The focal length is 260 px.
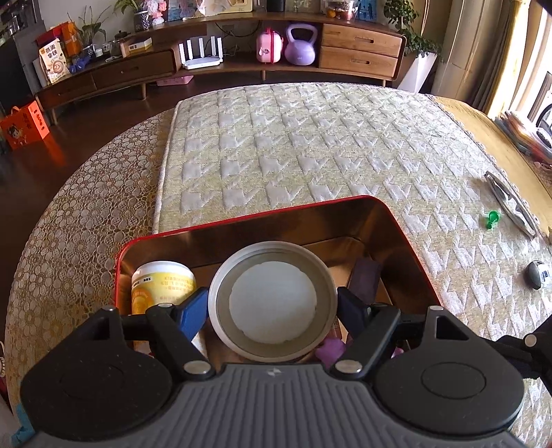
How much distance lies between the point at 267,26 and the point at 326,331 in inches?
65.96

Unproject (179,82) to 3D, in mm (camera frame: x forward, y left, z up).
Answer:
(1457, 633, 995)

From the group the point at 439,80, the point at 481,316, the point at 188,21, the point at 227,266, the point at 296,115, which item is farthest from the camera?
the point at 439,80

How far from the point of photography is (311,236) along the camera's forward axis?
0.198 m

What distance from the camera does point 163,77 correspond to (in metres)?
1.258

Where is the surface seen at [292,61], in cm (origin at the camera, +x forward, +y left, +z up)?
(127.8, -11.3, 98.3)

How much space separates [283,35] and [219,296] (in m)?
1.620

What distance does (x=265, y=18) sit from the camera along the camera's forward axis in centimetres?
108.0

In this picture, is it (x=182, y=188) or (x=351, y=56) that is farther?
(x=351, y=56)

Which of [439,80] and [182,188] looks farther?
[439,80]

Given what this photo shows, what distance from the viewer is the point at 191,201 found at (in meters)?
0.248

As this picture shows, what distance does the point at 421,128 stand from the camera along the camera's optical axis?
1.152 feet

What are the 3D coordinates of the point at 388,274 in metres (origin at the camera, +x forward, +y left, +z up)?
(0.180, -0.087, -0.034)

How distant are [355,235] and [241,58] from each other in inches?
63.73

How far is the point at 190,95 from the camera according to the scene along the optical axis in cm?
137.7

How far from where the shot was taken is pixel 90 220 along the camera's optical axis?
0.786ft

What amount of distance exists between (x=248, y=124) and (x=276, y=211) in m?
0.207

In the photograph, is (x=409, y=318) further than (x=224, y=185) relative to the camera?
No

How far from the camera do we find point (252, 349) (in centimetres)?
12.7

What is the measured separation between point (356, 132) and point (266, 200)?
0.179m

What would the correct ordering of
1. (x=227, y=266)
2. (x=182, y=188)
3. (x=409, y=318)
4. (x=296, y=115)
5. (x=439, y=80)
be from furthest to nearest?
1. (x=439, y=80)
2. (x=296, y=115)
3. (x=182, y=188)
4. (x=227, y=266)
5. (x=409, y=318)

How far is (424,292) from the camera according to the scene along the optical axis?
5.43 inches

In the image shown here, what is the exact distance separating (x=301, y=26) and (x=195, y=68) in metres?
0.675
